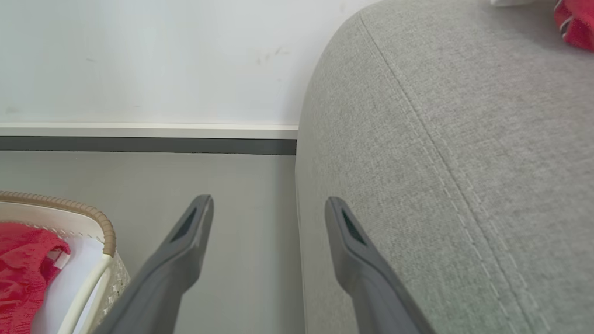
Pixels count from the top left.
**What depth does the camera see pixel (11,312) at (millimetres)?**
243 mm

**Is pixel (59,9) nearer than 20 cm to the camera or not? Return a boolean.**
false

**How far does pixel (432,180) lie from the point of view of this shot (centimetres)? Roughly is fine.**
13 cm

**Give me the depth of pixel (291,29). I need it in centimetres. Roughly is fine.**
43 cm

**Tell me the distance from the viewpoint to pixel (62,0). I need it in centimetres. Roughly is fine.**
37 cm

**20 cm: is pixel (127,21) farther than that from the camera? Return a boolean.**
true

